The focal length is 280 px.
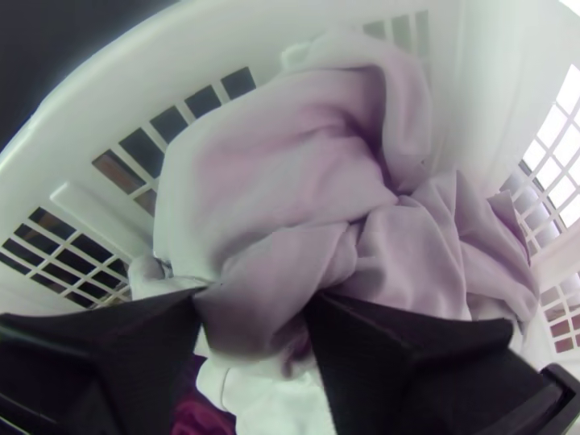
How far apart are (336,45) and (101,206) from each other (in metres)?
0.158

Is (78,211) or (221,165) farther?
(78,211)

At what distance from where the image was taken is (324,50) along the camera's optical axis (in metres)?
0.104

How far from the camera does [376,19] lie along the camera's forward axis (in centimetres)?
12.3

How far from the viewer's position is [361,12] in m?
0.117

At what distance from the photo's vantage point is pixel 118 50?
0.292 feet

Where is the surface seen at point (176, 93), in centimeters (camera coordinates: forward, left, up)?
(11.6, 5.3, 6.1)

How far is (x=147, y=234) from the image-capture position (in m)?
0.178

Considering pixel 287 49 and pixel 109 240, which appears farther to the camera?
pixel 109 240

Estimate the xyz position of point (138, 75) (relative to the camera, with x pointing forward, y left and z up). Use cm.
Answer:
(10.0, 6.6, 6.6)

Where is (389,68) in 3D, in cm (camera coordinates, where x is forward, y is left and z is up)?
(10.3, -4.5, 6.4)

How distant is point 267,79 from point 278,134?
4.6 cm

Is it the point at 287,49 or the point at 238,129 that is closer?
the point at 238,129

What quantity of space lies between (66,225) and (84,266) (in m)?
0.051

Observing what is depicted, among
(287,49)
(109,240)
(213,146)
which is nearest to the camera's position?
(213,146)

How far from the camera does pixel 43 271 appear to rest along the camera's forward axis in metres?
0.153

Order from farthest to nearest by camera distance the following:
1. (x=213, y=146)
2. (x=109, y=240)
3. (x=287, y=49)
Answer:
(x=109, y=240), (x=287, y=49), (x=213, y=146)

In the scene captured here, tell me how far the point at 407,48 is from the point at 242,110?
12.4 centimetres

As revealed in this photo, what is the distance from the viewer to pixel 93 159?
0.390 feet

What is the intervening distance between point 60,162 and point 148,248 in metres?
0.097

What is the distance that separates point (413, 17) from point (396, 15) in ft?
0.048

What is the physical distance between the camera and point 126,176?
0.137 meters

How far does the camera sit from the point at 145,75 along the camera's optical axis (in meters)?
0.102
